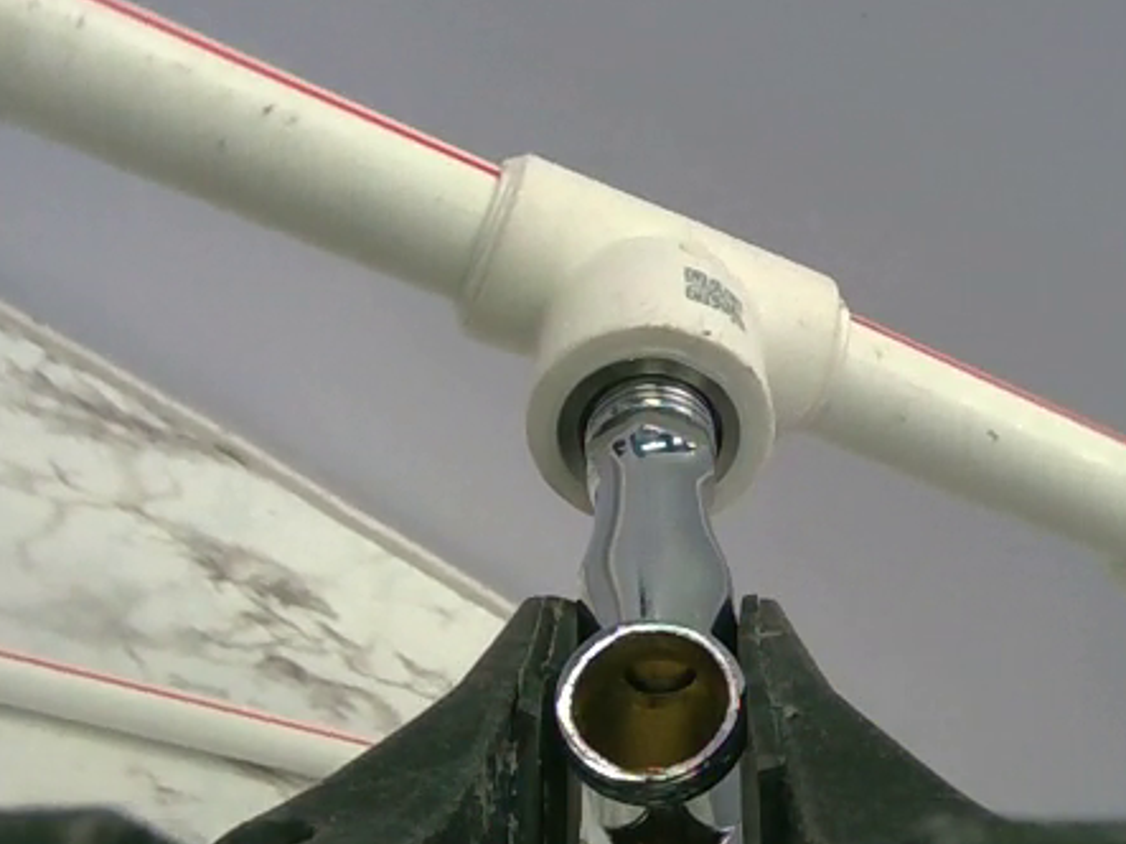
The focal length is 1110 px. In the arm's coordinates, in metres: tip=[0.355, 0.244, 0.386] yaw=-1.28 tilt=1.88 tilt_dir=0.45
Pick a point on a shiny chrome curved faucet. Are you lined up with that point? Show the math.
Shiny chrome curved faucet: pixel (649, 522)
Spot straight below the gripper: (664, 620)
Error right in the image ≈ -0.008 m
Error up in the image ≈ 0.001 m
Image right, in the arm's axes = (cos(yaw), sin(yaw)) = (cos(-1.28), sin(-1.28)) = (0.287, -0.958)
Image up, in the arm's axes = (-sin(yaw), cos(yaw)) = (0.958, 0.287)
Move = error right × image right + error up × image up = -0.008 × (0.287, -0.958) + 0.001 × (0.958, 0.287) = (-0.001, 0.008) m
Target = tip + move = (0.355, 0.244) + (-0.001, 0.008) = (0.354, 0.252) m
Length of the move = √((-0.001)² + 0.008²) = 0.008 m
Lined up (within 0.02 m)? 0.008 < 0.02, so yes
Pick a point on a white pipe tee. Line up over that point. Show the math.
White pipe tee: pixel (674, 324)
Spot straight below the gripper: (664, 620)
Error right in the image ≈ -0.012 m
Error up in the image ≈ 0.030 m
Image right, in the arm's axes = (cos(yaw), sin(yaw)) = (cos(-1.28), sin(-1.28)) = (0.287, -0.958)
Image up, in the arm's axes = (-sin(yaw), cos(yaw)) = (0.958, 0.287)
Move = error right × image right + error up × image up = -0.012 × (0.287, -0.958) + 0.030 × (0.958, 0.287) = (0.025, 0.020) m
Target = tip + move = (0.355, 0.244) + (0.025, 0.020) = (0.380, 0.264) m
Length of the move = √(0.025² + 0.020²) = 0.032 m
Lined up before the move (within 0.02 m)? 0.032 ≥ 0.02, so no
